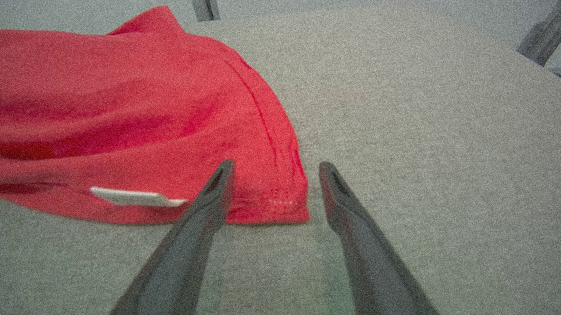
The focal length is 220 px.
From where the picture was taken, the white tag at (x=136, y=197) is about 10.1 cm away.
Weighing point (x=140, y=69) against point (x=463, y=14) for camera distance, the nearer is point (x=140, y=69).
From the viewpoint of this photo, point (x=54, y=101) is 13.4 cm away.
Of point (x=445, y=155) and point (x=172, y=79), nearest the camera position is point (x=445, y=155).
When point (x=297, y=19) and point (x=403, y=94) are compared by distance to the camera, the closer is point (x=403, y=94).
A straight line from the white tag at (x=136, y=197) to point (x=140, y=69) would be 12.8 cm long.
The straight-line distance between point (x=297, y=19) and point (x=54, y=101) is 27.0 cm.
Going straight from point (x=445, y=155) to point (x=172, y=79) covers 19.4 cm.
